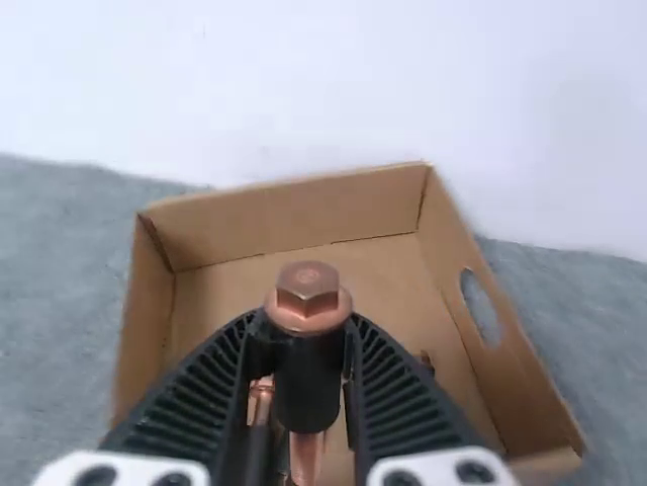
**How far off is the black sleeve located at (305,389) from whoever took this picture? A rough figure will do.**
The black sleeve located at (305,389) sits about 121 mm away.

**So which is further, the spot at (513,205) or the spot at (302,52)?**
The spot at (513,205) is further.

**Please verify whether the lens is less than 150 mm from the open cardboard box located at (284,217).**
nope

